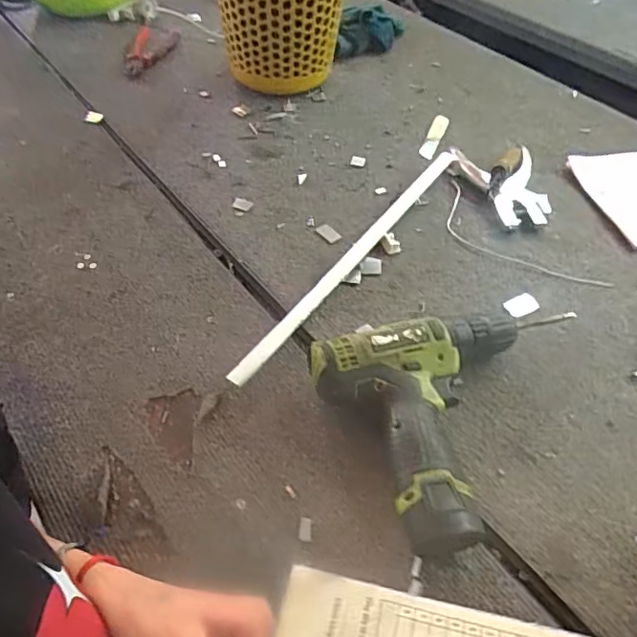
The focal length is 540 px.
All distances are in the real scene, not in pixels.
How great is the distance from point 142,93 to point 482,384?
0.60m

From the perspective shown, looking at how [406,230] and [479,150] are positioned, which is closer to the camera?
[406,230]

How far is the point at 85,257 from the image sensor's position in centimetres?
55.9

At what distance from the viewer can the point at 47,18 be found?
2.864 ft

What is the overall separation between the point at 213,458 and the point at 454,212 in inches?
15.32

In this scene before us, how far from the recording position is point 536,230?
2.034ft

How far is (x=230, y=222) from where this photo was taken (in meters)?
0.60

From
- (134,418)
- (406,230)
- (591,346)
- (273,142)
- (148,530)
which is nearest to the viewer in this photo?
(148,530)

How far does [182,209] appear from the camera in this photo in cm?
61.1

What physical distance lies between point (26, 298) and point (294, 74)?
0.45 metres

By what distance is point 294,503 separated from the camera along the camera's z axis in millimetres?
408

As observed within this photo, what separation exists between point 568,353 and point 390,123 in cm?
40.7

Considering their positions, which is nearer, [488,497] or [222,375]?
[488,497]

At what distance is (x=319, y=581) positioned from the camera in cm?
26.1

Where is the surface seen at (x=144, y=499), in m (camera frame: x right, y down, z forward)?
(-0.133, 0.138, 0.407)

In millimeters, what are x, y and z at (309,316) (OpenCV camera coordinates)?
(-9, -2, 516)

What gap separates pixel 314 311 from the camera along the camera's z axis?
0.52m

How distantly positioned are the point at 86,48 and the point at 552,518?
34.37 inches

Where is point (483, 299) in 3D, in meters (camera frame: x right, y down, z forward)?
(0.165, -0.018, 0.550)

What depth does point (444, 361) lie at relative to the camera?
0.45m

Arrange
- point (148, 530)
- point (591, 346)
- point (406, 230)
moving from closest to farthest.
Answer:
1. point (148, 530)
2. point (591, 346)
3. point (406, 230)

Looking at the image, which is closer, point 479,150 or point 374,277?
point 374,277

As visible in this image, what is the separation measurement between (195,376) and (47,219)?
0.882 ft
